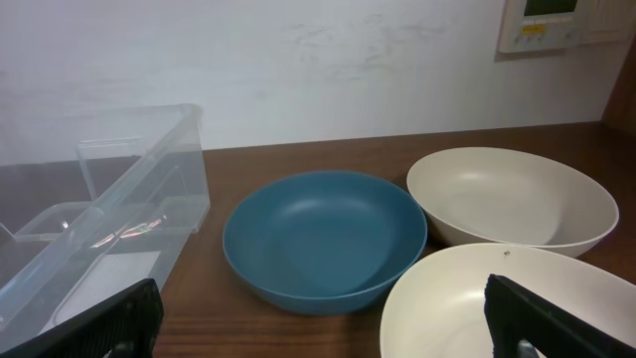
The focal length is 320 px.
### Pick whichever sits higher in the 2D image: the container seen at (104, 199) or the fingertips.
In the 2D image, the container seen at (104, 199) appears higher than the fingertips.

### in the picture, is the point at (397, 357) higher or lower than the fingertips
The point at (397, 357) is lower in the picture.

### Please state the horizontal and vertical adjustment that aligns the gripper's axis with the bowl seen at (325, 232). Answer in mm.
The alignment correction needed for the bowl seen at (325, 232) in the gripper's own frame is 10 mm to the right and 141 mm down.

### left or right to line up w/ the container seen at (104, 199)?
Confirmed: left.

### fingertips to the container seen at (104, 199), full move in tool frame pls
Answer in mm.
Go 154 mm to the left, 40 mm down and 133 mm forward.

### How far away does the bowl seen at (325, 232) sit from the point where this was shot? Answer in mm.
It's about 373 mm away.

